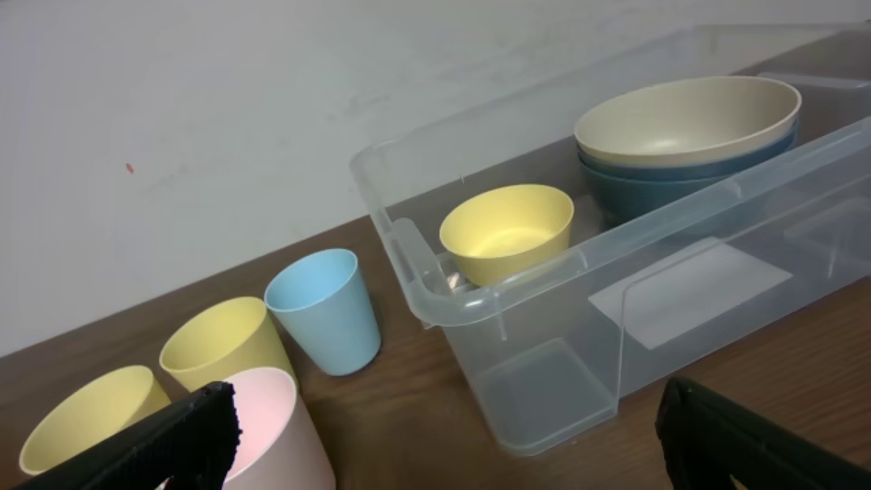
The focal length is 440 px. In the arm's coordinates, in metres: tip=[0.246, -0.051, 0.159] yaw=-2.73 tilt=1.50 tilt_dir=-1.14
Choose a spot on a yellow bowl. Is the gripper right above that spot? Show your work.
Yellow bowl: pixel (504, 232)
Spot straight below the gripper: below the picture
Gap right in the picture ~ 0.030 m
Gap up in the picture ~ 0.328 m
Picture right, in the arm's axes = (cos(yaw), sin(yaw)) = (cos(-2.73), sin(-2.73)) = (-0.916, -0.400)
Picture up, in the arm's axes = (-sin(yaw), cos(yaw)) = (0.400, -0.916)
Move = gap right * picture right + gap up * picture up = 0.030 * (-0.916, -0.400) + 0.328 * (0.400, -0.916) = (0.104, -0.312) m
Goal = tip + move = (0.246, -0.051) + (0.104, -0.312) = (0.350, -0.363) m
Length of the move = sqrt(0.104**2 + (-0.312)**2) = 0.329 m
Lined up (within 0.02 m)? 0.329 >= 0.02, so no
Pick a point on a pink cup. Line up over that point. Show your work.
Pink cup: pixel (282, 462)
Spot straight below the gripper: below the picture
Gap right in the picture ~ -0.107 m
Gap up in the picture ~ 0.070 m
Picture right, in the arm's axes = (cos(yaw), sin(yaw)) = (cos(-2.73), sin(-2.73)) = (-0.916, -0.400)
Picture up, in the arm's axes = (-sin(yaw), cos(yaw)) = (0.400, -0.916)
Move = gap right * picture right + gap up * picture up = -0.107 * (-0.916, -0.400) + 0.070 * (0.400, -0.916) = (0.126, -0.021) m
Goal = tip + move = (0.246, -0.051) + (0.126, -0.021) = (0.372, -0.072) m
Length of the move = sqrt(0.126**2 + (-0.021)**2) = 0.128 m
Lined up to begin with (within 0.02 m)? 0.128 >= 0.02, so no
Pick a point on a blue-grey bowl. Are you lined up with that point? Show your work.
Blue-grey bowl: pixel (621, 169)
Spot straight below the gripper: below the picture
Gap right in the picture ~ 0.127 m
Gap up in the picture ~ 0.263 m
Picture right, in the arm's axes = (cos(yaw), sin(yaw)) = (cos(-2.73), sin(-2.73)) = (-0.916, -0.400)
Picture up, in the arm's axes = (-sin(yaw), cos(yaw)) = (0.400, -0.916)
Move = gap right * picture right + gap up * picture up = 0.127 * (-0.916, -0.400) + 0.263 * (0.400, -0.916) = (-0.011, -0.292) m
Goal = tip + move = (0.246, -0.051) + (-0.011, -0.292) = (0.235, -0.343) m
Length of the move = sqrt((-0.011)**2 + (-0.292)**2) = 0.292 m
Lined up (within 0.02 m)? 0.292 >= 0.02, so no
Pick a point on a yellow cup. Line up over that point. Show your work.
Yellow cup: pixel (123, 396)
Spot straight below the gripper: below the picture
Gap right in the picture ~ -0.256 m
Gap up in the picture ~ 0.146 m
Picture right, in the arm's axes = (cos(yaw), sin(yaw)) = (cos(-2.73), sin(-2.73)) = (-0.916, -0.400)
Picture up, in the arm's axes = (-sin(yaw), cos(yaw)) = (0.400, -0.916)
Move = gap right * picture right + gap up * picture up = -0.256 * (-0.916, -0.400) + 0.146 * (0.400, -0.916) = (0.293, -0.031) m
Goal = tip + move = (0.246, -0.051) + (0.293, -0.031) = (0.539, -0.082) m
Length of the move = sqrt(0.293**2 + (-0.031)**2) = 0.295 m
Lined up to begin with (within 0.02 m)? 0.295 >= 0.02, so no
